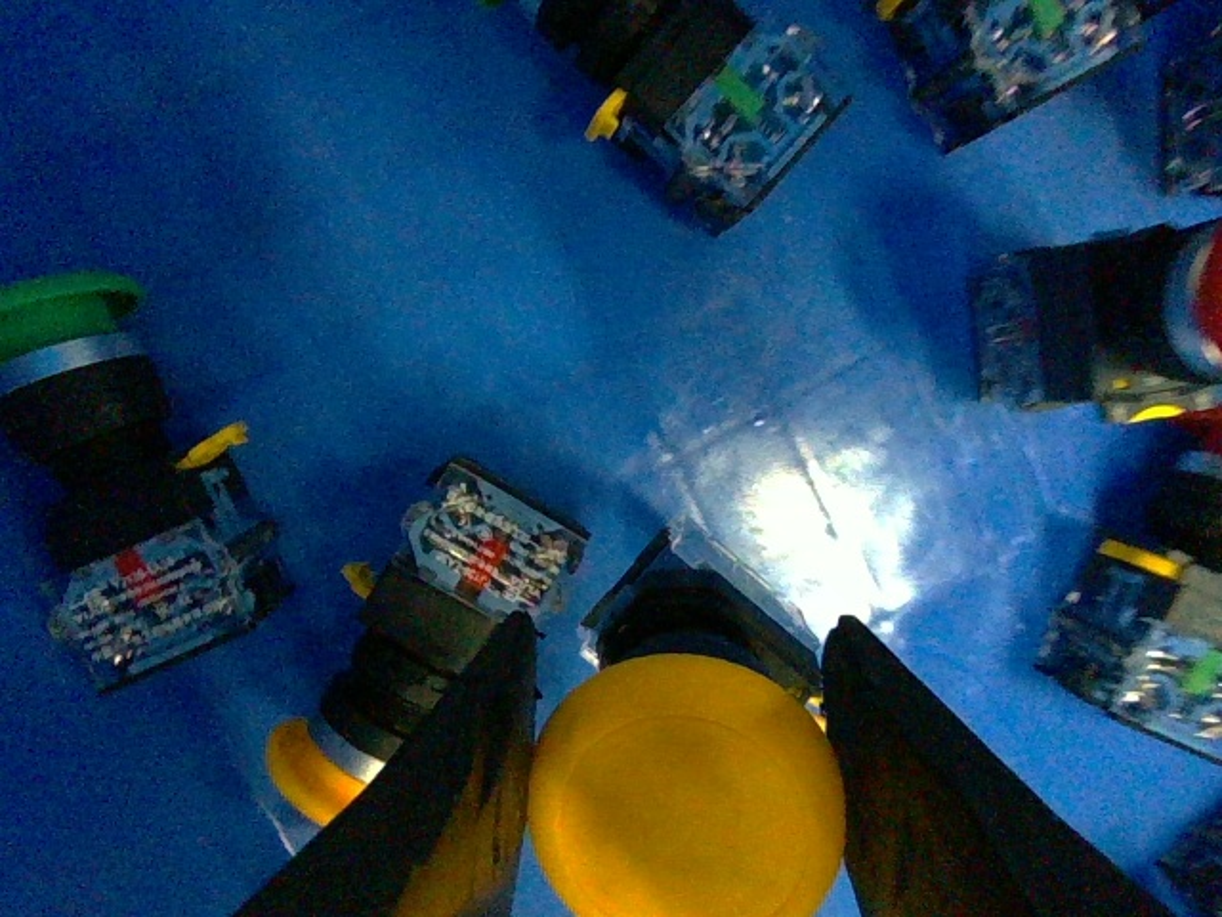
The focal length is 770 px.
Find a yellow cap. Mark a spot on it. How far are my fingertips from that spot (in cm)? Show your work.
Where the fingertips would meet: pixel (676, 630), depth ≈ 10.2 cm
Yellow cap: pixel (690, 791), depth ≈ 8.4 cm
Forward = object depth - fingertip depth = 8.4 - 10.2 = -1.8 cm
Right of the fingertips ≈ 0.0 cm
Down from the fingertips ≈ 1.4 cm
Straight-line distance = √(forward² + right² + down²) = √((-1.8)² + 0.0² + 1.4²) = 2.3 cm
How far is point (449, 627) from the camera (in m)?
0.15
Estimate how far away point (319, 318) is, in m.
0.17
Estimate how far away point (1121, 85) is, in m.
0.19
